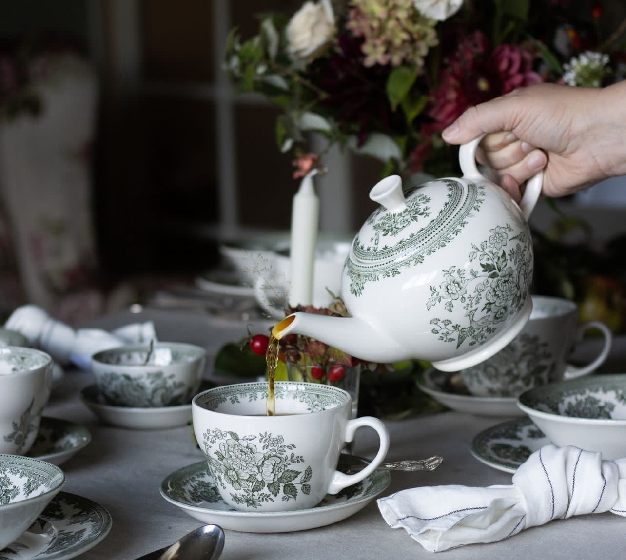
- the white teapot - width: 18.7 cm
- length estimate for the white teacup at (278, 443): 13.2 cm
- the white taper candle width: 2.3 cm
- measured distance the white teacup at (278, 443) to the white taper candle at (303, 241): 34.3 cm
